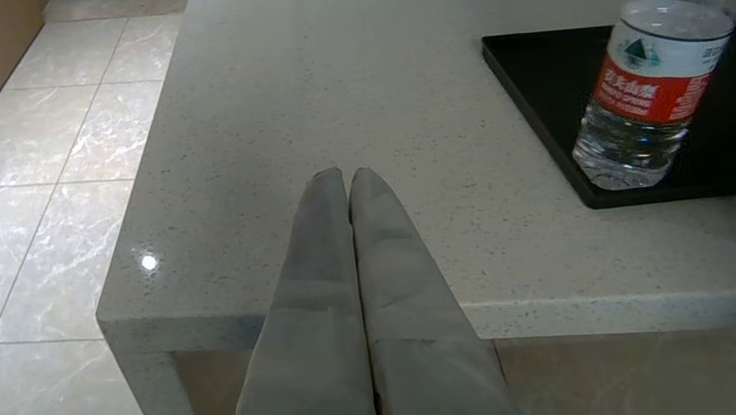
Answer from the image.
From the lens, the spot at pixel x=80, y=146 is about 76 in away.
The spot at pixel x=85, y=190 appears at a camera distance of 69 in.
Judging by eye, the spot at pixel x=611, y=160 is 18 in from the camera.
The spot at pixel x=275, y=199 sits 18 in from the camera.
The spot at pixel x=611, y=160 and the spot at pixel x=80, y=146 are 75 in apart.
The distance between the lens and the spot at pixel x=154, y=349 is 15 in.
The distance between the lens and the spot at pixel x=694, y=368 is 51 in.
The scene depth at the spot at pixel x=448, y=126 is 21 in.
